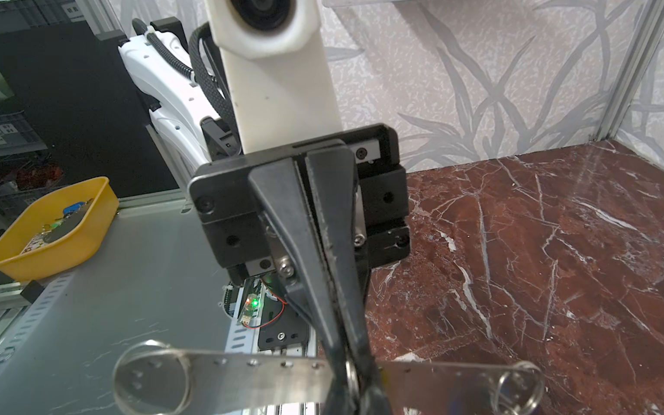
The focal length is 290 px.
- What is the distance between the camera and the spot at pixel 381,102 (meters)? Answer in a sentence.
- The spot at pixel 381,102 sits about 0.642 metres away.
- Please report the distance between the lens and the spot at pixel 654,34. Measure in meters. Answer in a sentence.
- The spot at pixel 654,34 sits about 0.541 metres away.
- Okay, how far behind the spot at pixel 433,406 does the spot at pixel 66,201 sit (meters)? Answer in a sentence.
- It's 0.613 metres deeper.
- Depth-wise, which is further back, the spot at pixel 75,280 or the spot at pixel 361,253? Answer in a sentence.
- The spot at pixel 75,280 is further.
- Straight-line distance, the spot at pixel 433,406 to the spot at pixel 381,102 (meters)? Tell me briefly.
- Roughly 0.603 metres.
